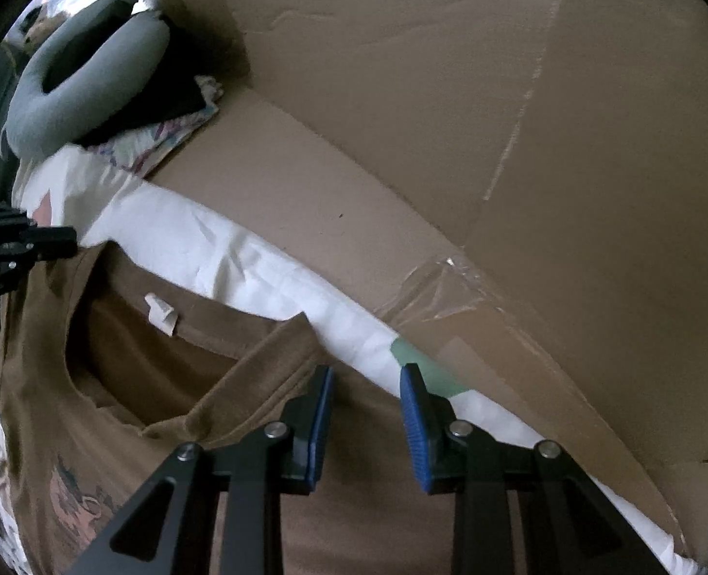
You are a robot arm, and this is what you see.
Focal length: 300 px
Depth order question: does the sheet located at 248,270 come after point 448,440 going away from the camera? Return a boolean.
true
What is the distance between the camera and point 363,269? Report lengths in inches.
8.8
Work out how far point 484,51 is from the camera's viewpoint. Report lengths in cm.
9.2
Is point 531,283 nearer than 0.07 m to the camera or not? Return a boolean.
false
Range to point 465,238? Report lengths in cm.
19.9
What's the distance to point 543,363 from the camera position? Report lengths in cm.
18.4
